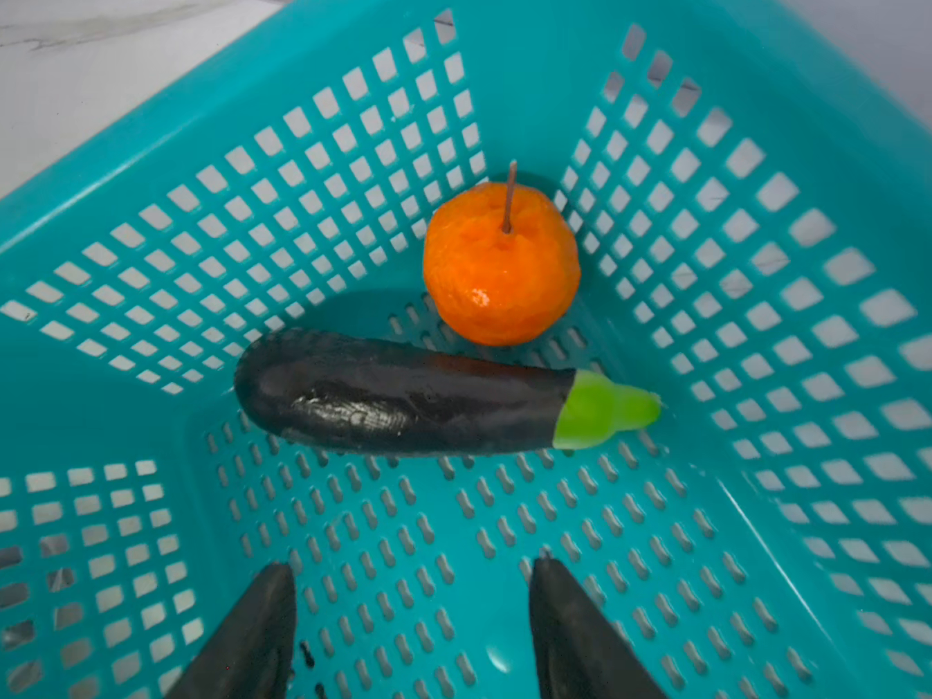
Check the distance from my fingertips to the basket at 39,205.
My estimate: 13.5 centimetres.

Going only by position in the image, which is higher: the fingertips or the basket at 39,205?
In the image, the basket at 39,205 appears higher than the fingertips.

